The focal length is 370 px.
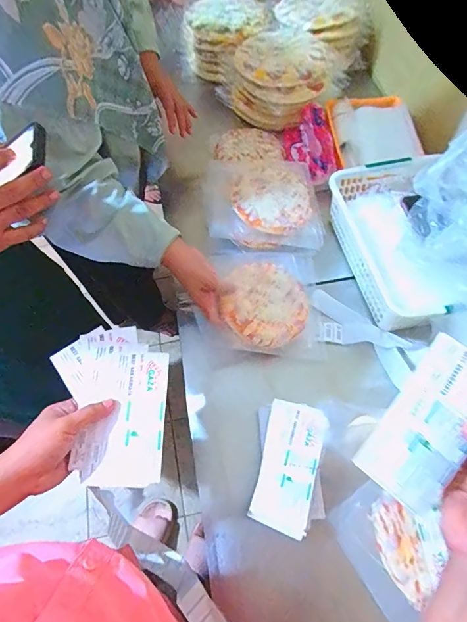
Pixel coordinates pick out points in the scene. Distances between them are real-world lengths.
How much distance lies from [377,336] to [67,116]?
1.902 feet

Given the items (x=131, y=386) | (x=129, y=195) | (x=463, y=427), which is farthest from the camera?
(x=129, y=195)

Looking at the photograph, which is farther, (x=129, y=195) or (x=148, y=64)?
(x=148, y=64)

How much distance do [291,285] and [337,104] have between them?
0.485m

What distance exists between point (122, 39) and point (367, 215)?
1.668ft

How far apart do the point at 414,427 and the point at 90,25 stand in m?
0.649

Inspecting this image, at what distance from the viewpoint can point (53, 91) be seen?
0.484m

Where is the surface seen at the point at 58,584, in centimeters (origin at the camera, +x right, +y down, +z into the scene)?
(-13.4, 21.0, 28.3)

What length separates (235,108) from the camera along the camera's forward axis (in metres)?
0.887

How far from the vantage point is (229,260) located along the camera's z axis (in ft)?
2.107

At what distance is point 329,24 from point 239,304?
2.540 feet

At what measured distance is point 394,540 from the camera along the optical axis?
0.479 m

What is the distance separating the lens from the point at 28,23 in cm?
44.1

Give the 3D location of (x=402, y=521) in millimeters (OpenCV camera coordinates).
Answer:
(225, 280, 489)

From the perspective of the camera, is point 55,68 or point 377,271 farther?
point 377,271

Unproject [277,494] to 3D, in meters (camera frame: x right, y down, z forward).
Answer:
(0.057, 0.240, 0.479)

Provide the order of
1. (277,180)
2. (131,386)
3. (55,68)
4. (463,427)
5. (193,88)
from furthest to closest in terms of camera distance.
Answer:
(193,88)
(277,180)
(55,68)
(131,386)
(463,427)

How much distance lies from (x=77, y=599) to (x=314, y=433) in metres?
0.329

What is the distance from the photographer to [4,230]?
0.410 m

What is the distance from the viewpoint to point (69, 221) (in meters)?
0.562

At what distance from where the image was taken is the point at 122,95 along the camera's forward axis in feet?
2.004

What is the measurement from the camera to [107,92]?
588 mm
